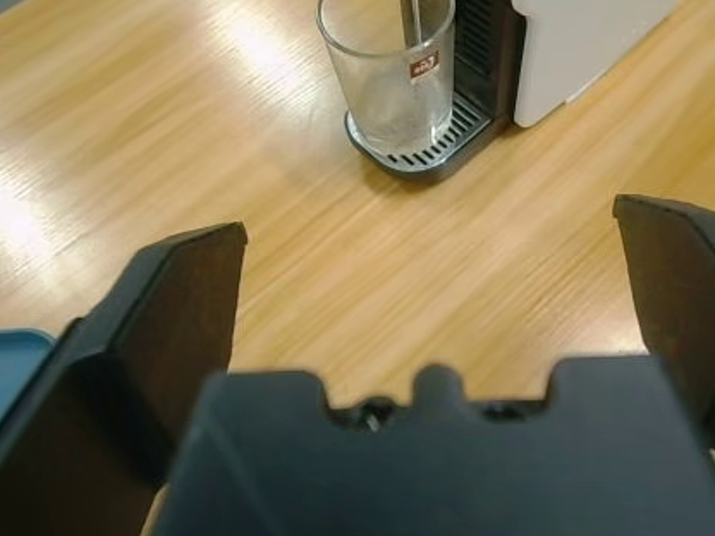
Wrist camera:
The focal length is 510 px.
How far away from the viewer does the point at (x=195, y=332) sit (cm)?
10.3 centimeters.
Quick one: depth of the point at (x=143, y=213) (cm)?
36.8 centimeters.
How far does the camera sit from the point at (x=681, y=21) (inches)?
14.4 inches.
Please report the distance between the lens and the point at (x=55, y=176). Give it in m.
0.394 meters.
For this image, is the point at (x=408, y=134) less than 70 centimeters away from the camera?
Yes.
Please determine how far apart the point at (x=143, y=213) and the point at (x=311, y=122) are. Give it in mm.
132 millimeters.
